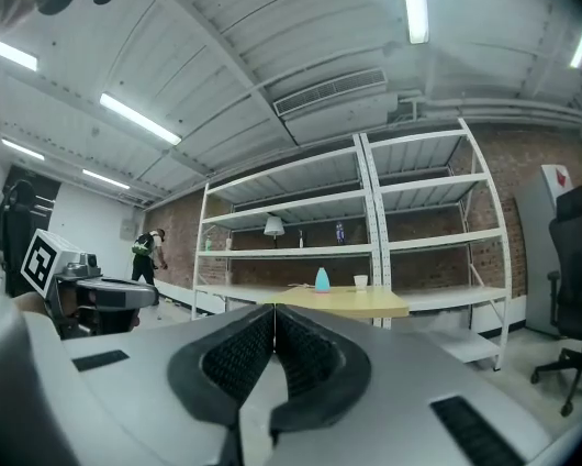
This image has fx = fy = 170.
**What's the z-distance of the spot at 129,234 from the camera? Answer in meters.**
~4.06 m

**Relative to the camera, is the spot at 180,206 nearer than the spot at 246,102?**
no

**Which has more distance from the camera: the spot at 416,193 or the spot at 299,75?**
the spot at 299,75

